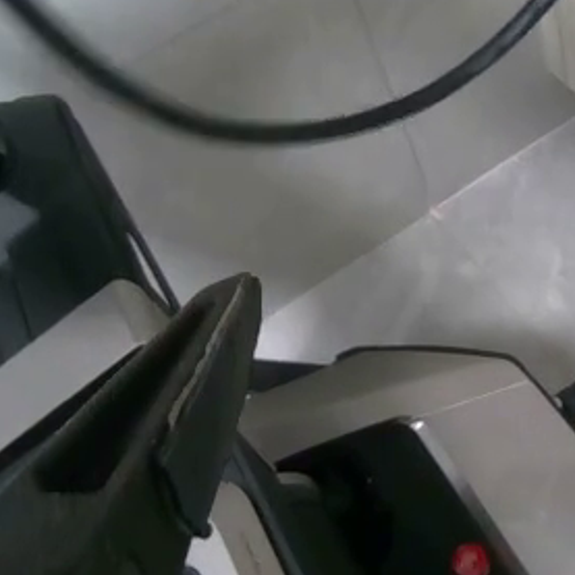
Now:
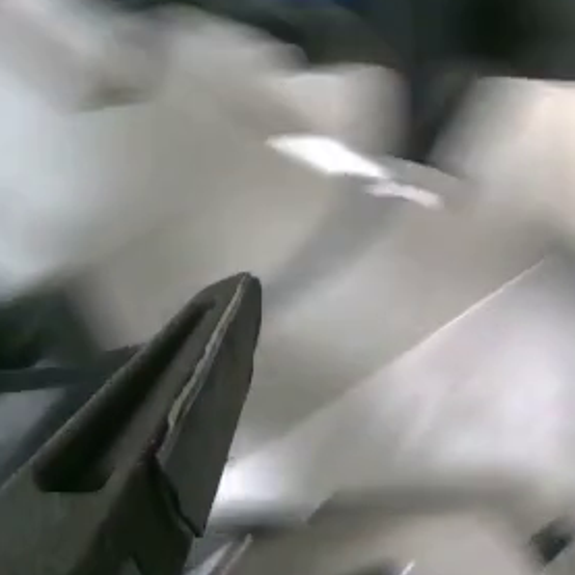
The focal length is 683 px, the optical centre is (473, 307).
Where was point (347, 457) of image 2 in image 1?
[362, 326]
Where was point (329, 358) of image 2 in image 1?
[338, 221]
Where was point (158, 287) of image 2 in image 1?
[134, 142]
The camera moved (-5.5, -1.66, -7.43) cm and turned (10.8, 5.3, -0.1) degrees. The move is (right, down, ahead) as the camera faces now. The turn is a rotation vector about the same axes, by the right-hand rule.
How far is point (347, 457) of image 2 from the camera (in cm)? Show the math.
Same point in image 1: (362, 326)
Lens distortion: small
Corrected for the turn = (362, 326) rotated by (-10.8, -5.3, 0.1) degrees = (292, 459)
Shift in x = 292 − 347 = -55 px
Pixels from centre = 292 − 473 = -181 px
Depth = (focal length × move right − pixels from centre × move ahead) / shift = (683 × (-5.5) − (-181) × (-7.43)) / (-55) = (-3756.5 − 1344.83) / (-55) = -5101.33 / (-55) = 92.8 cm
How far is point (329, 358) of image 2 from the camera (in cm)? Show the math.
Same point in image 1: (338, 221)
Lens distortion: small
Corrected for the turn = (338, 221) rotated by (-10.8, -5.3, 0.1) degrees = (272, 350)
Shift in x = 272 − 329 = -57 px
Pixels from centre = 272 − 473 = -201 px
Depth = (focal length × move right − pixels from centre × move ahead) / shift = (683 × (-5.5) − (-201) × (-7.43)) / (-57) = (-3756.5 − 1493.43) / (-57) = -5249.93 / (-57) = 92.1 cm
